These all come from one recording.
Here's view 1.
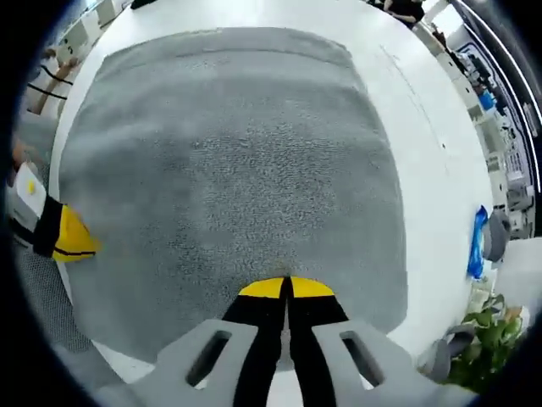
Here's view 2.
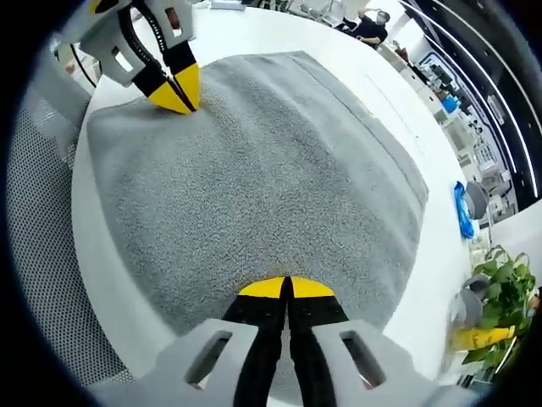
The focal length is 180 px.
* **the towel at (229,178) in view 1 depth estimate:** 0.113m.
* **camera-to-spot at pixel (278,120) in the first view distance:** 0.126m.
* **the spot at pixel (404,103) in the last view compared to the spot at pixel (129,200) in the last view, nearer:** The spot at pixel (129,200) in the last view.
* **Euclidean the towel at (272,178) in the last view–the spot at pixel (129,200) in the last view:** 0.114m.
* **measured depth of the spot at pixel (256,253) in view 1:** 0.113m.
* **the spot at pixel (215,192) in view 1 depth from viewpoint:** 0.110m.
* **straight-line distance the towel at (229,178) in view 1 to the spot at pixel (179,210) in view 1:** 0.040m.
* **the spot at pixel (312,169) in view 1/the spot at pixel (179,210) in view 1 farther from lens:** The spot at pixel (312,169) in view 1.
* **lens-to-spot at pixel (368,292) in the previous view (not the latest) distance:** 0.130m.
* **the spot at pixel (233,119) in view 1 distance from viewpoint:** 0.119m.
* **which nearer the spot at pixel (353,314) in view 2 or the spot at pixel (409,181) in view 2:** The spot at pixel (353,314) in view 2.
